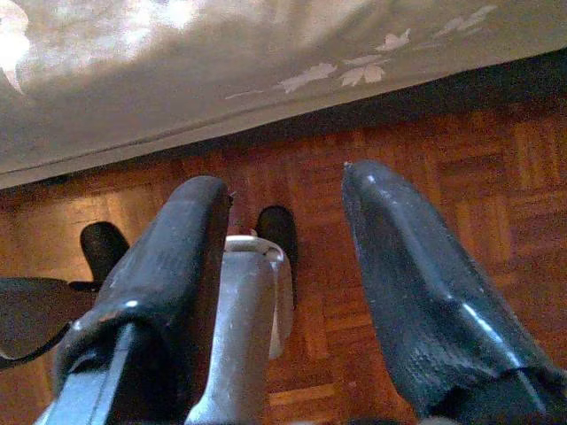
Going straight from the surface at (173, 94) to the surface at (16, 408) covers 763 mm.
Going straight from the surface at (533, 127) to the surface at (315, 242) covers 469 mm.
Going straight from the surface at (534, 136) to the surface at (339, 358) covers 565 mm.
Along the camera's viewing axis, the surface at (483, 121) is 665 mm out.
